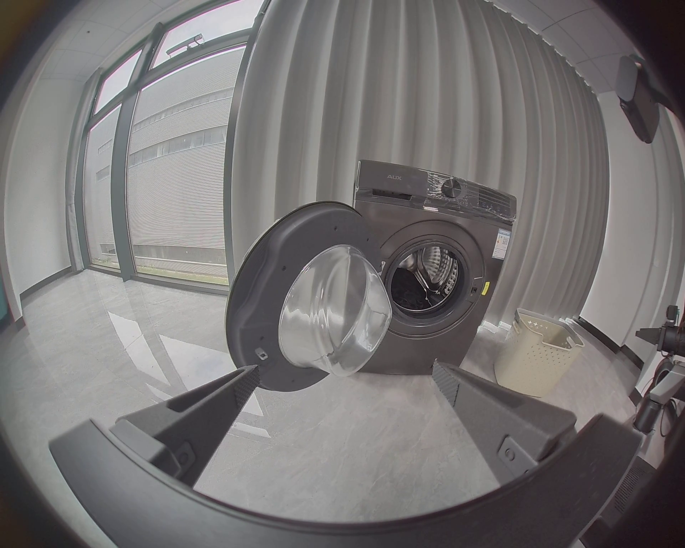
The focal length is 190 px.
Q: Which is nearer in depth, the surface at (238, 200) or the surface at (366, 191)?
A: surface at (366, 191)
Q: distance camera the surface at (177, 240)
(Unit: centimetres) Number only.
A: 123.8
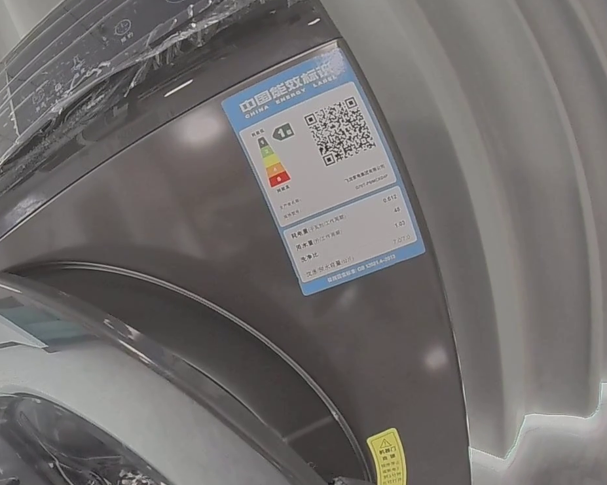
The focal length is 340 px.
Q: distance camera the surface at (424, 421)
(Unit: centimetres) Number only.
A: 18.9
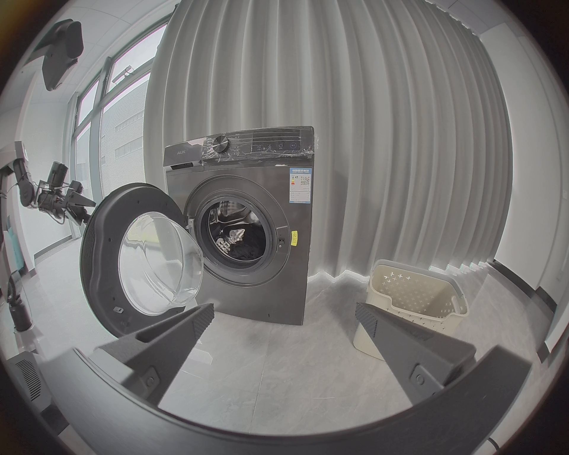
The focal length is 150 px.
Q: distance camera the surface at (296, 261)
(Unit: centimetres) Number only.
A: 54.7
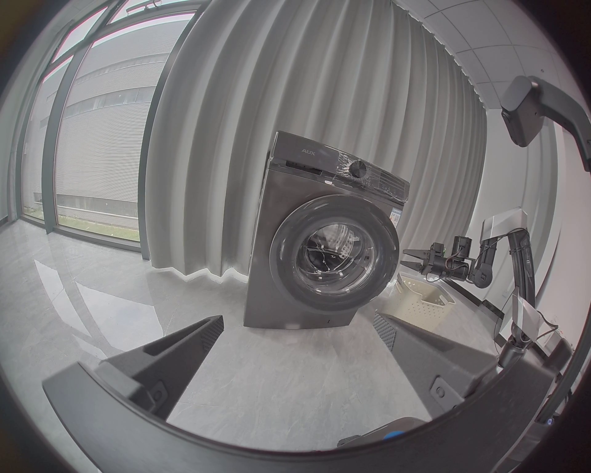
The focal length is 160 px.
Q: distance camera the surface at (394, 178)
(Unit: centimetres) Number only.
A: 55.5
